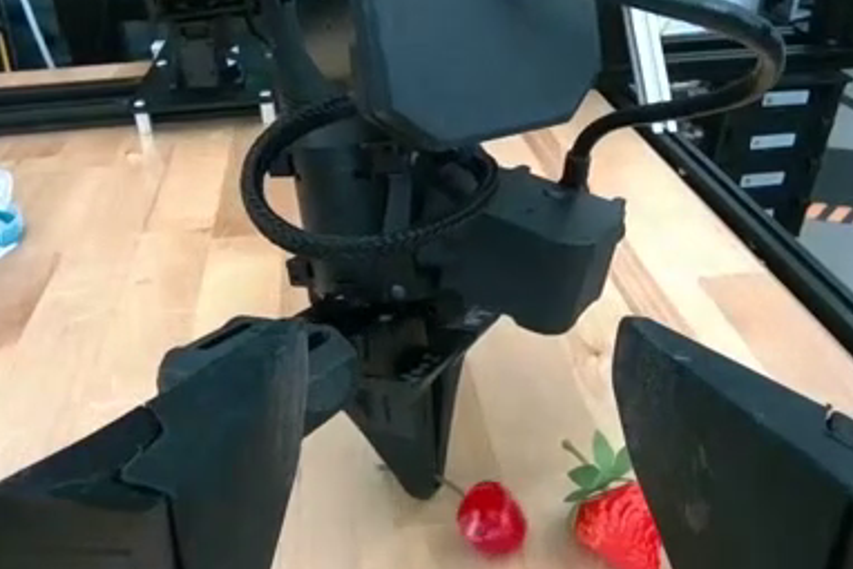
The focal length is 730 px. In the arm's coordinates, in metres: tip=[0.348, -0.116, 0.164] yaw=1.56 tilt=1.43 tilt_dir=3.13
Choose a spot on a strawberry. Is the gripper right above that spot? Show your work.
Strawberry: pixel (612, 525)
Spot straight below the gripper: below the picture
Offset right in the picture ~ 0.061 m
Offset up in the picture ~ 0.086 m
Picture right, in the arm's axes = (cos(yaw), sin(yaw)) = (cos(1.56), sin(1.56)) = (0.011, 1.000)
Picture up, in the arm's axes = (-sin(yaw), cos(yaw)) = (-1.000, 0.011)
Move = offset right * picture right + offset up * picture up = 0.061 * (0.011, 1.000) + 0.086 * (-1.000, 0.011) = (-0.085, 0.062) m
Target = tip + move = (0.348, -0.116) + (-0.085, 0.062) = (0.263, -0.054) m
Length of the move = sqrt((-0.085)**2 + 0.062**2) = 0.105 m
Lined up (within 0.02 m)? 0.105 >= 0.02, so no
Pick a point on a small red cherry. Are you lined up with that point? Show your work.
Small red cherry: pixel (490, 512)
Spot straight below the gripper: below the picture
Offset right in the picture ~ 0.021 m
Offset up in the picture ~ 0.099 m
Picture right, in the arm's axes = (cos(yaw), sin(yaw)) = (cos(1.56), sin(1.56)) = (0.011, 1.000)
Picture up, in the arm's axes = (-sin(yaw), cos(yaw)) = (-1.000, 0.011)
Move = offset right * picture right + offset up * picture up = 0.021 * (0.011, 1.000) + 0.099 * (-1.000, 0.011) = (-0.099, 0.022) m
Target = tip + move = (0.348, -0.116) + (-0.099, 0.022) = (0.249, -0.094) m
Length of the move = sqrt((-0.099)**2 + 0.022**2) = 0.101 m
Lined up (within 0.02 m)? 0.101 >= 0.02, so no
